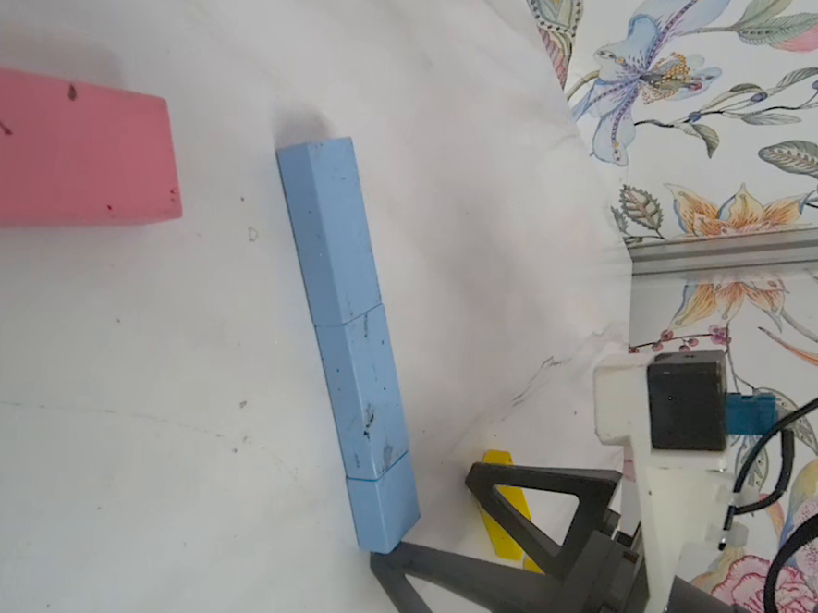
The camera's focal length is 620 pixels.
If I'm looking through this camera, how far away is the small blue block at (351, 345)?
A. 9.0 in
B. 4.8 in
A
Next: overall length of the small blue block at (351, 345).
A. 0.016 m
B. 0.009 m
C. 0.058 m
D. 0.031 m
C
